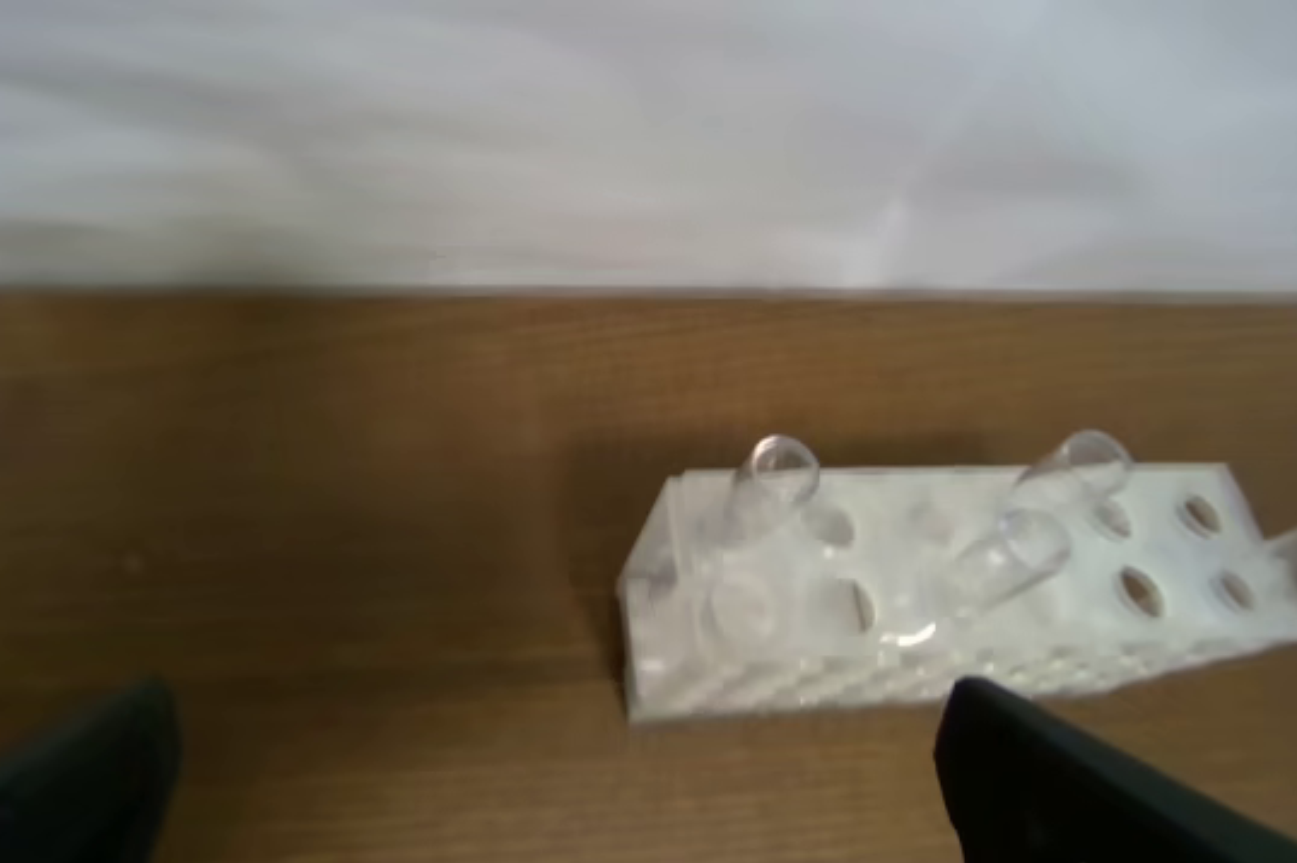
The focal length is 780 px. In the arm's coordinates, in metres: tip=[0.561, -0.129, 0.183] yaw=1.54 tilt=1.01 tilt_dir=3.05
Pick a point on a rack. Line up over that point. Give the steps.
Rack: pixel (953, 627)
Spot straight below the gripper: (502, 837)
Offset right in the image ≈ 0.123 m
Offset up in the image ≈ 0.054 m
Image right, in the arm's axes = (cos(yaw), sin(yaw)) = (cos(1.54), sin(1.54)) = (0.031, 1.000)
Image up, in the arm's axes = (-sin(yaw), cos(yaw)) = (-1.000, 0.031)
Move = offset right × image right + offset up × image up = 0.123 × (0.031, 1.000) + 0.054 × (-1.000, 0.031) = (-0.050, 0.125) m
Target = tip + move = (0.561, -0.129) + (-0.050, 0.125) = (0.511, -0.004) m
Length of the move = √((-0.050)² + 0.125²) = 0.135 m
Lined up already (within 0.02 m)? 0.135 ≥ 0.02, so no
